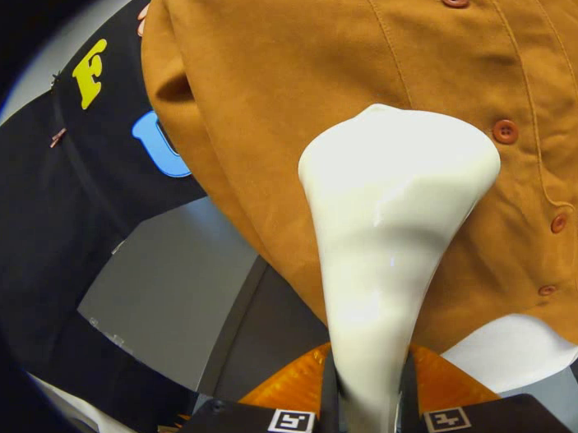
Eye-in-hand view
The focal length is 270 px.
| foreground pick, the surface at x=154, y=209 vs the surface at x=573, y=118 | The surface at x=573, y=118. |
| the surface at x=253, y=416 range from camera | 65mm. |
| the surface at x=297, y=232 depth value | 196mm. |
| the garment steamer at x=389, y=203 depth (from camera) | 116mm. |
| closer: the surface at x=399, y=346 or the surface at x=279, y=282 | The surface at x=399, y=346. |
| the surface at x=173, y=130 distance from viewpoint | 186mm. |
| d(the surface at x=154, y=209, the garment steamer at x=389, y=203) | 1197mm. |
